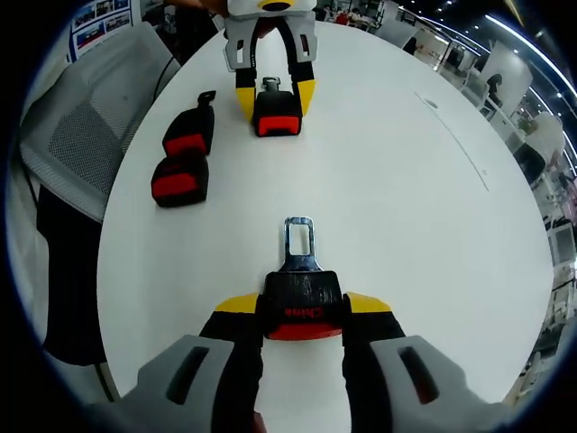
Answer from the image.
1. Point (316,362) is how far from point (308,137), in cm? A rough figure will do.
22 centimetres
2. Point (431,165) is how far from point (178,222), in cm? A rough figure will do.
33 centimetres
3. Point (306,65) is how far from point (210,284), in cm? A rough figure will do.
23 centimetres
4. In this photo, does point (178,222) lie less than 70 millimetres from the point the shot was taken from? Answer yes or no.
No
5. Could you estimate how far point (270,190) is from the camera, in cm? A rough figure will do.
17 centimetres
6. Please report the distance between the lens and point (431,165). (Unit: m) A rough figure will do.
0.22 metres
